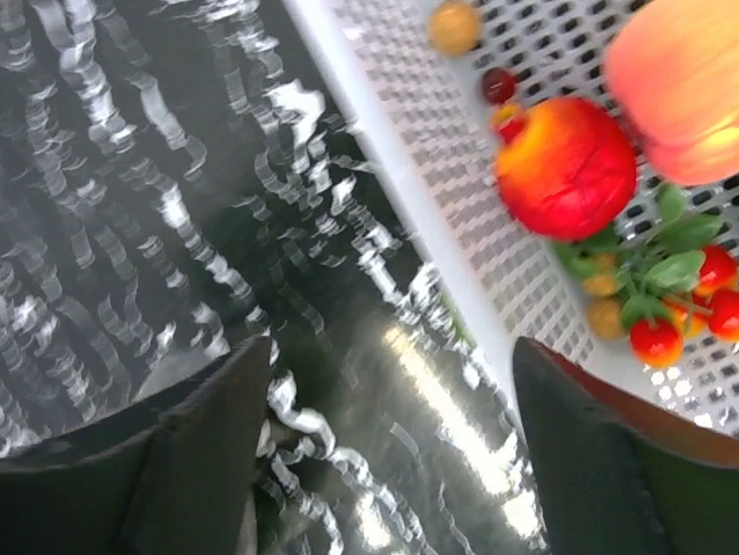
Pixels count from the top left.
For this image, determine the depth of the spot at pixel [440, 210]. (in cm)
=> 22.4 centimetres.
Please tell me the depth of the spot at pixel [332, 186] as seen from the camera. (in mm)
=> 350 millimetres.
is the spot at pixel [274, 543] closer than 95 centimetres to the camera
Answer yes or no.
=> Yes.
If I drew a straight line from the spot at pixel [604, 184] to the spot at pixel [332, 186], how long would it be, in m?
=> 0.178 metres.
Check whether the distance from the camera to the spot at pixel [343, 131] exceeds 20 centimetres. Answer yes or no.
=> Yes.
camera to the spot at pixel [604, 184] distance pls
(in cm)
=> 22.7 centimetres.
